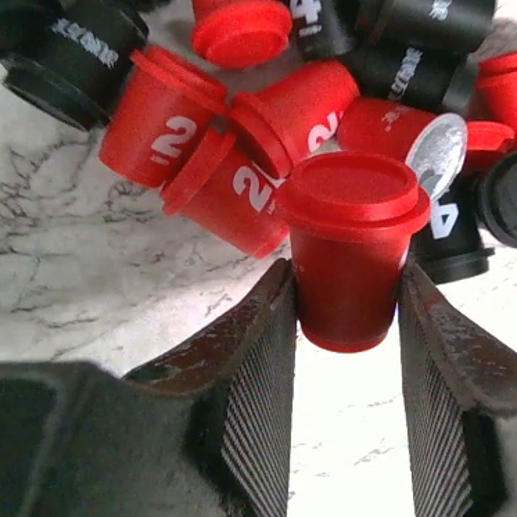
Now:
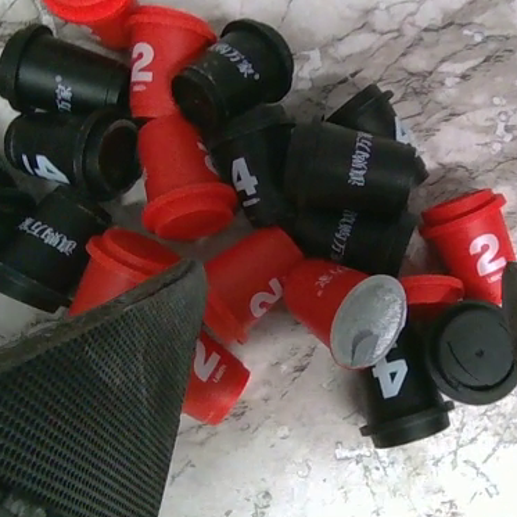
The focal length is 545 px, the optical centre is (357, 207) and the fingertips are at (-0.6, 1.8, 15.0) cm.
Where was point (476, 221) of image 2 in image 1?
out of view
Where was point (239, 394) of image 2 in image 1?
[288, 231]
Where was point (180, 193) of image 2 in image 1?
[241, 9]
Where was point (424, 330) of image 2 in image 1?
[479, 176]
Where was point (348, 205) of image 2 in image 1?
[418, 42]
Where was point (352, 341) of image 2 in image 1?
[419, 178]
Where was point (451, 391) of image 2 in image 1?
[502, 235]
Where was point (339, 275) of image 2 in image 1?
[404, 113]
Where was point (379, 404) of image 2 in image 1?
[425, 244]
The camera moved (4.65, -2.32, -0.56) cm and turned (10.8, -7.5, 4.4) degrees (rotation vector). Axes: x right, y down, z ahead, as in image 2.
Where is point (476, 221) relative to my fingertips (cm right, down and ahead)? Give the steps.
In image 1: out of view, so can't triangulate
Estimated depth ≈ 20.6 cm
Right of the camera = (x - centre x) · depth / focal length = (476 - 357) · 20.6 / 545 = 4.5 cm
Down from the camera = (y - centre y) · depth / focal length = (221 - 207) · 20.6 / 545 = 0.5 cm
From the fingertips = (right, down, depth) - fingertips = (4.5, 0.5, 20.6) - (-0.6, 1.8, 15.0) = (5.1, -1.3, 5.6) cm
Would closing now pinch that exact spot? no
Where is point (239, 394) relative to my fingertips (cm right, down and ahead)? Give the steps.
In image 1: (288, 231)
Lens distortion: small
With the camera's turn undone = (288, 231) rotated by (-10.8, 7.5, -4.4) degrees = (365, 338)
Disparity in x = 365 - 239 = 126 px
Pixels from centre = 365 - 357 = 8 px
Depth = (focal length · move right - pixels from centre · move ahead) / disparity = (545 · 4.65 - 8 · (-0.56)) / 126 = (2534.25 - (-4.48)) / 126 = 2538.73 / 126 = 20.1 cm
Right of the camera = (x - centre x) · depth / focal length = (239 - 357) · 20.1 / 545 = -4.4 cm
Down from the camera = (y - centre y) · depth / focal length = (394 - 207) · 20.1 / 545 = 6.9 cm
From the fingertips = (right, down, depth) - fingertips = (-4.4, 6.9, 20.1) - (-0.6, 1.8, 15.0) = (-3.8, 5.1, 5.1) cm
Would closing now pinch that exact spot? no
